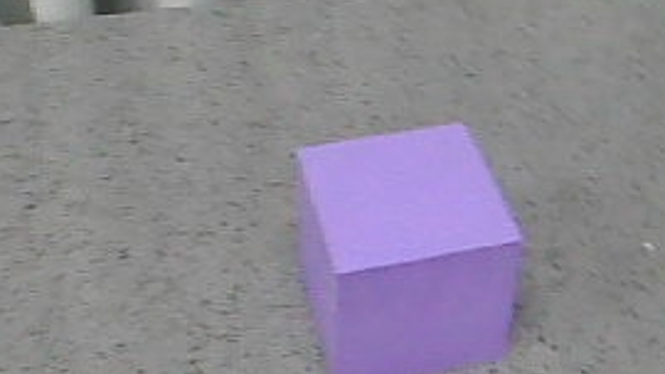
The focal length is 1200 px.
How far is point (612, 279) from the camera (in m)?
0.44
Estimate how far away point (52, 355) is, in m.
0.42
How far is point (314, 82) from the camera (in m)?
0.54
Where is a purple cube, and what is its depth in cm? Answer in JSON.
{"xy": [412, 242], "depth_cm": 37.6}
